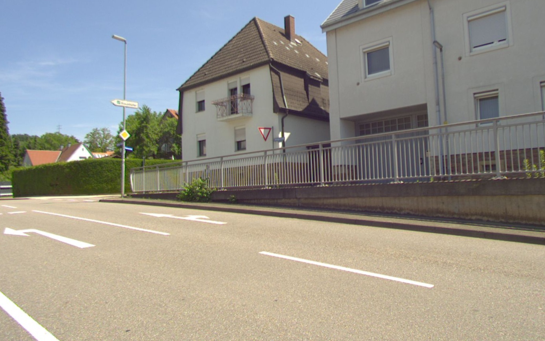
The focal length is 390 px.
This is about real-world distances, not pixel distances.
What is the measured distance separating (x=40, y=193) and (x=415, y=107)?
32305 millimetres

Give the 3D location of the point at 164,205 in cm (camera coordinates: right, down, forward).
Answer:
(-424, 135, 1601)

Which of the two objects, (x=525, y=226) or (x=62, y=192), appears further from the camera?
(x=62, y=192)

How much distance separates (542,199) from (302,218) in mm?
5606

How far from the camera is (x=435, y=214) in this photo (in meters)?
9.14

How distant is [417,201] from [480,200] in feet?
4.87

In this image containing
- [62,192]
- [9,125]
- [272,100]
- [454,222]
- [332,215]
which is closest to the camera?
[454,222]

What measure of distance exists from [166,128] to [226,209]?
93.4 ft

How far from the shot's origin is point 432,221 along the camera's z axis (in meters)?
8.63

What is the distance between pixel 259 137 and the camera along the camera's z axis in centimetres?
2181

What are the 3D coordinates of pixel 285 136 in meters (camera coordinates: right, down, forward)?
(0.75, -1.80, 21.41)

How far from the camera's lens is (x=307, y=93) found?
75.9 ft

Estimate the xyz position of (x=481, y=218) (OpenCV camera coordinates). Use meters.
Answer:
(4.61, 1.02, 8.38)

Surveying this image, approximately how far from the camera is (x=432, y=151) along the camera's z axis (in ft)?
49.9

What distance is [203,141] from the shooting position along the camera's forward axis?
2569 cm

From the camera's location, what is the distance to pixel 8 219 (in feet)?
43.5

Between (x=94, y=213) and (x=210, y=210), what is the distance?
422 centimetres

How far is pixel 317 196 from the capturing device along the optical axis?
11615 millimetres

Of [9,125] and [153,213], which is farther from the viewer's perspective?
[9,125]

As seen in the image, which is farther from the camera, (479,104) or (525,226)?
(479,104)

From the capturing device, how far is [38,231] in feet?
33.6

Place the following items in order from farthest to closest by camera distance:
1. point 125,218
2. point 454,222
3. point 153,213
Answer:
point 153,213 → point 125,218 → point 454,222

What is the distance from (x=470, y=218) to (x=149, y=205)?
12.7m
